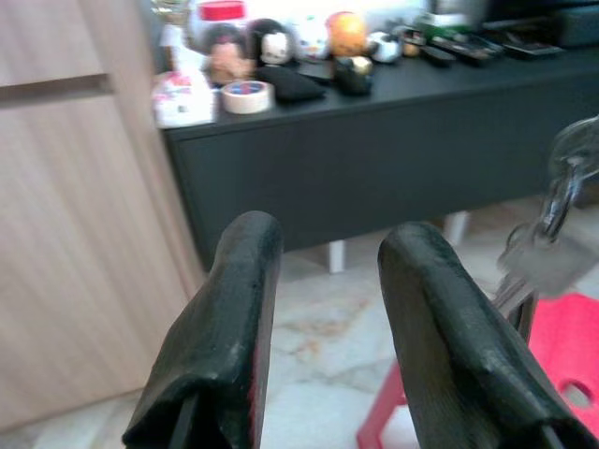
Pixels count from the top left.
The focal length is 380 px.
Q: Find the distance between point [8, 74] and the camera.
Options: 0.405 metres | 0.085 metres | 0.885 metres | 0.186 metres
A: 0.405 metres
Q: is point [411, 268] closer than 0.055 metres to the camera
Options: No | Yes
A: No
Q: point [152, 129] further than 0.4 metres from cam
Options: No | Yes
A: Yes
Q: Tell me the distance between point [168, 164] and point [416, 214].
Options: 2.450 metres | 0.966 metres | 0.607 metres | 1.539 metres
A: 0.607 metres
